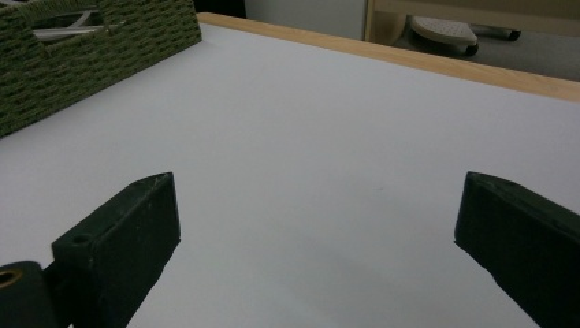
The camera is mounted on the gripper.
Question: Between the point at (205, 36) and the point at (148, 200), how far is it?
A) 0.27 m
B) 0.54 m
C) 2.19 m
D) 1.09 m
Answer: B)

Question: Which is the far one, the point at (531, 250) or the point at (359, 217)?
A) the point at (531, 250)
B) the point at (359, 217)
Answer: B)

Question: what is distance of the point at (148, 200) to the camera
A) 0.52 m
B) 0.07 m
C) 0.14 m
D) 0.27 m
Answer: B)

Question: Guess how far the point at (562, 239) is from the lens.
A) 0.13 m
B) 0.06 m
C) 0.64 m
D) 0.29 m
Answer: B)

Question: If you measured from the camera, would the point at (447, 242) or the point at (205, 36) be closer?
A) the point at (205, 36)
B) the point at (447, 242)
Answer: B)

Question: Give an estimate of the distance between the point at (447, 242) and the point at (562, 239).
A) 0.17 m
B) 0.10 m
Answer: A)

